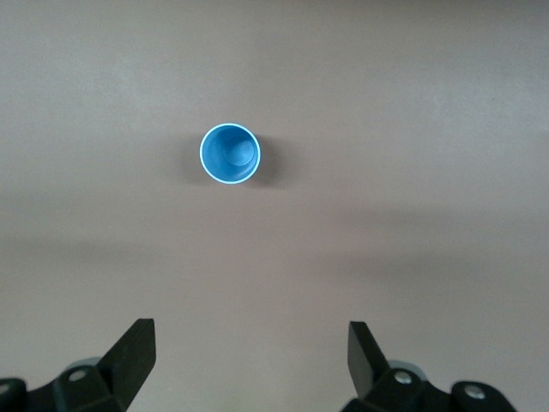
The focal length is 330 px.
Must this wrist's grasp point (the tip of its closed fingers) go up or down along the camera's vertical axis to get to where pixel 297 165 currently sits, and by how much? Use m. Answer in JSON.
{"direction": "up", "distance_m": 0.128}

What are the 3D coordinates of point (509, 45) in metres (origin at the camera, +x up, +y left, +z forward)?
(0.245, -0.354, 0.499)

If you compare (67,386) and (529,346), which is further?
(529,346)

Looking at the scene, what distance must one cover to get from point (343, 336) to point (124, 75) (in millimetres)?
571

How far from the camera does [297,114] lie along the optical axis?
521 mm

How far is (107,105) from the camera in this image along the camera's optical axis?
0.519m

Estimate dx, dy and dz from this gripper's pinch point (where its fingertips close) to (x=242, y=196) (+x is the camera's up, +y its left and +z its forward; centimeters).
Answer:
(7.7, 4.6, 38.4)

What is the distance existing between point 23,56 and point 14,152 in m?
0.151

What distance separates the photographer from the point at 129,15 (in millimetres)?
494

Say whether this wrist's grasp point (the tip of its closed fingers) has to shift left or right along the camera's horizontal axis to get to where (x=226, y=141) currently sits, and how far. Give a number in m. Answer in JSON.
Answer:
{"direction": "left", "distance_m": 0.068}

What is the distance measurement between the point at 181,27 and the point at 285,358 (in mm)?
580

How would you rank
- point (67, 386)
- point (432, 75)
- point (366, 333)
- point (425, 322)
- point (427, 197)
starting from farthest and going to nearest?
point (425, 322)
point (427, 197)
point (432, 75)
point (366, 333)
point (67, 386)

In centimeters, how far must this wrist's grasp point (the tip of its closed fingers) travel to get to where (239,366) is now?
50.6

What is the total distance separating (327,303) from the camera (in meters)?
0.584

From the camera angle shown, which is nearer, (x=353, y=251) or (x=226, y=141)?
(x=226, y=141)

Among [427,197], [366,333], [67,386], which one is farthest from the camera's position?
[427,197]

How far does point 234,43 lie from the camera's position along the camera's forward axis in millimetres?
501

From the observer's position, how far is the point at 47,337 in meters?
0.600

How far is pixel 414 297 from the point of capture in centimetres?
58.0

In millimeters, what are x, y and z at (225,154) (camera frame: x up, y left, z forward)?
(85, 83, 533)

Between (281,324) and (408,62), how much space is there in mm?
480

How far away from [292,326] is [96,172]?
424 mm

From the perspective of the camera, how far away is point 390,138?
1.731ft

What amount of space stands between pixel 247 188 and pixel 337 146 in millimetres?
160

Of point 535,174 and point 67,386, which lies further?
point 535,174

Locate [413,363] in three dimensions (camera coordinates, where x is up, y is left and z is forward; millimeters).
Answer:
(-288, -253, 607)

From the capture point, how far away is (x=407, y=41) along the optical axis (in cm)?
49.9
